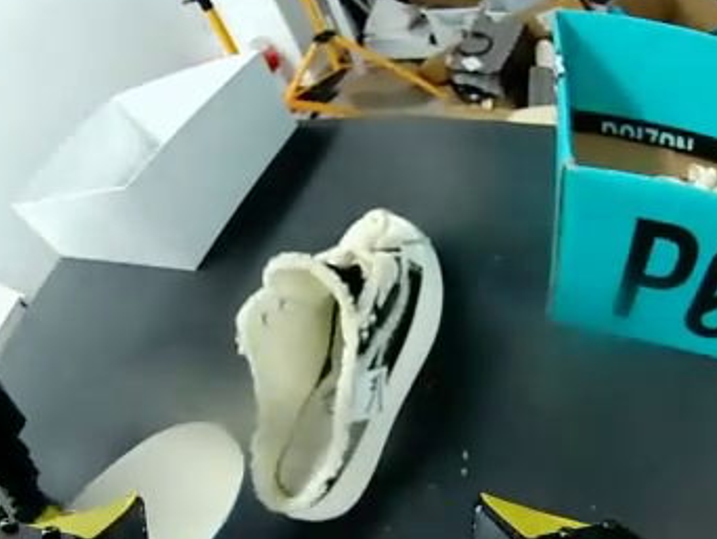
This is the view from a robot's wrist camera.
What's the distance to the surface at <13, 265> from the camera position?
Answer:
Somewhere near 1.240 m.
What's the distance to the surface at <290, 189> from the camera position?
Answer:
Somewhere near 0.552 m.
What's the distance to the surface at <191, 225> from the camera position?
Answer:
Somewhere near 0.497 m.
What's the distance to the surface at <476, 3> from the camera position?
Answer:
Somewhere near 1.982 m.
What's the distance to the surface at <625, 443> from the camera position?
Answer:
Somewhere near 0.254 m.
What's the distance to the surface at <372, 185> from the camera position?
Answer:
Somewhere near 0.510 m.
